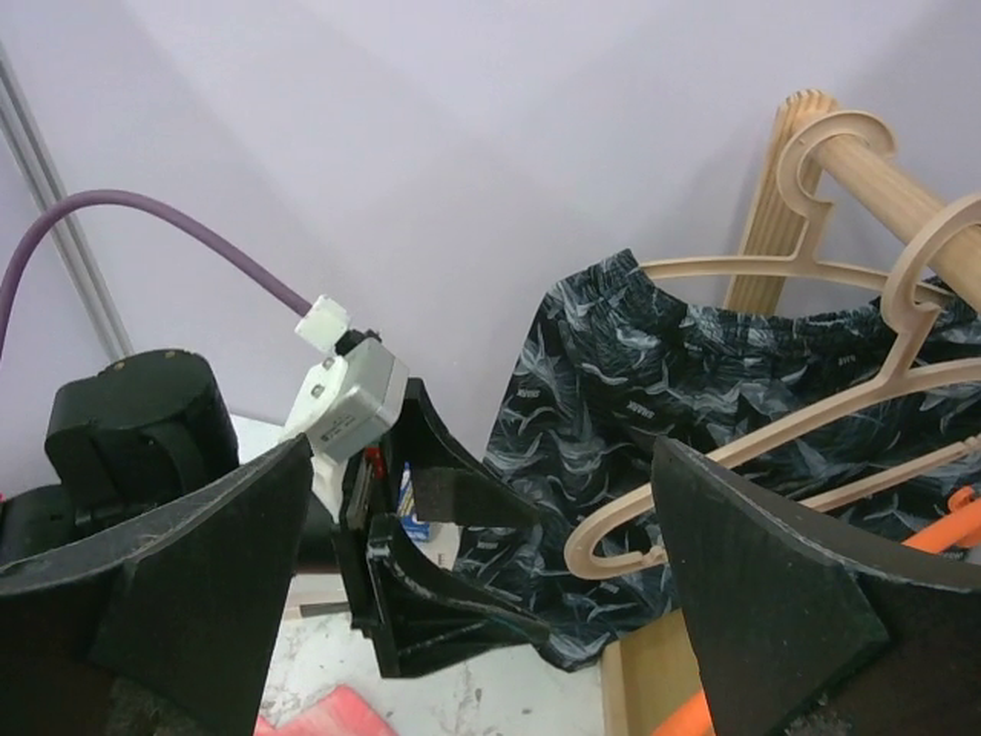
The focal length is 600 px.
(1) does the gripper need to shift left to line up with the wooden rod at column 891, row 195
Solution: No.
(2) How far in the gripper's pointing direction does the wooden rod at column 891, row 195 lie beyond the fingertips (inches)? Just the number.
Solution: 8.7
